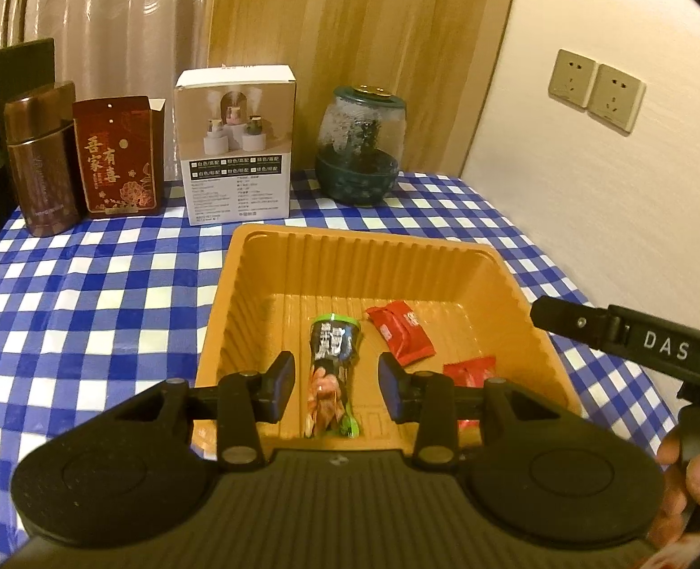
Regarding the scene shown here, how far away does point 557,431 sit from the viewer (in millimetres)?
61

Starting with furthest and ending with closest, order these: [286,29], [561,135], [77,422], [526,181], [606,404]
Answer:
1. [526,181]
2. [561,135]
3. [286,29]
4. [606,404]
5. [77,422]

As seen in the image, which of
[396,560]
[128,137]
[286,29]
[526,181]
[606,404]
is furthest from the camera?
[526,181]

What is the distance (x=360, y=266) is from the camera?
326 millimetres

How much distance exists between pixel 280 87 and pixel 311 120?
17.7 cm

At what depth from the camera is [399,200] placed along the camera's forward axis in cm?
52.3

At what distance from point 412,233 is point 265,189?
0.21 metres

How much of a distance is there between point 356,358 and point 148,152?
33.8 centimetres

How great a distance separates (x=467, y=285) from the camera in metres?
0.35

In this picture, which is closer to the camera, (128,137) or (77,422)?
(77,422)

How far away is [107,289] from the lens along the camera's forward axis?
0.28m

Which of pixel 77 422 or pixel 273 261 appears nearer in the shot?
pixel 77 422

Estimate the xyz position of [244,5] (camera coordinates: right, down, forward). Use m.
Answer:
(-0.139, -0.379, 0.319)

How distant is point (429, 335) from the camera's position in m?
0.32

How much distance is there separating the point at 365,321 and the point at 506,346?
0.14 metres

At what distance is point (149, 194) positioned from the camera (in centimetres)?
36.7

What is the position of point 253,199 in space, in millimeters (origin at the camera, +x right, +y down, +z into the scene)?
(-120, -106, 394)

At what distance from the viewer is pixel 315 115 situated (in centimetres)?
47.4

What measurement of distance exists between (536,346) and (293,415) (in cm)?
20.9

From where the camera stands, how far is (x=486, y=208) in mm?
571

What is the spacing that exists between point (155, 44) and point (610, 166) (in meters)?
1.39

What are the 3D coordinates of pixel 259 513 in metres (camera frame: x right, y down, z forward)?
(-0.015, 0.038, 0.044)

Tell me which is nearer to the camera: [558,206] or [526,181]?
[558,206]
